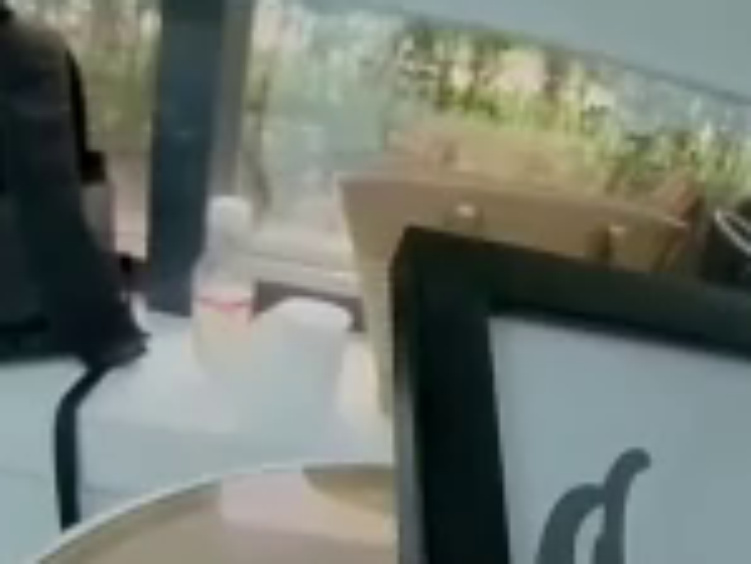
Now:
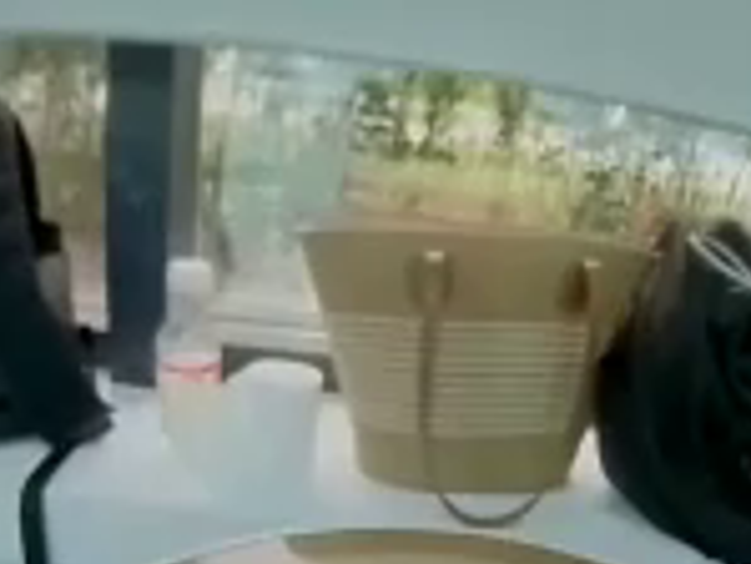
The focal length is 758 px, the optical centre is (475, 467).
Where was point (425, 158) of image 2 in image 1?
[468, 108]
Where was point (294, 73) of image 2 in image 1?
[343, 14]
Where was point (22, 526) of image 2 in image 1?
[55, 441]
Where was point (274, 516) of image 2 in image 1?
[297, 446]
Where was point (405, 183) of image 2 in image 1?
[445, 133]
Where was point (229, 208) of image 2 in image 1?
[271, 144]
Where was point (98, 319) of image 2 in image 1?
[138, 248]
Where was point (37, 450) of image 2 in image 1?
[73, 370]
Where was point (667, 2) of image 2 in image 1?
out of view
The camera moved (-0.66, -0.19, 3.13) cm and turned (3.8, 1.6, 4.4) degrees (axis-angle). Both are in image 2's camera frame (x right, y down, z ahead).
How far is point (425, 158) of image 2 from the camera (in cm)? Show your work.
Match in image 1: (468, 108)
Lens distortion: too large to triangulate
Depth by eye ≈ 107.2 cm
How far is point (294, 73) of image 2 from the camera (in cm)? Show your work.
Match in image 1: (343, 14)
Lens distortion: too large to triangulate
Depth by eye ≈ 93.6 cm
